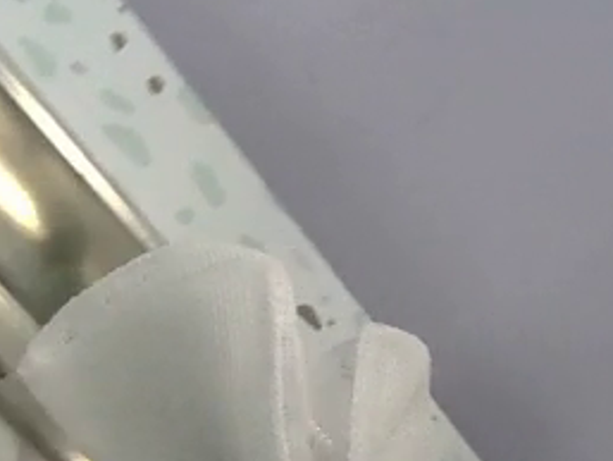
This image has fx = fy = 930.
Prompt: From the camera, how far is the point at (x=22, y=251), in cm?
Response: 25.5 cm

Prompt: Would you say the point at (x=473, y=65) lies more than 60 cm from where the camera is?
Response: no

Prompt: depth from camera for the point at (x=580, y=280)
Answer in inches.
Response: 15.9 in

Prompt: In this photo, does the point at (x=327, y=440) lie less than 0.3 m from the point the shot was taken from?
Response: yes

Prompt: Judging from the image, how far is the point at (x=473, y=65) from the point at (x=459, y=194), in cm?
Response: 5.4 cm

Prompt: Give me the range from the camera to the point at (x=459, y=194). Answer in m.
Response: 0.407 m

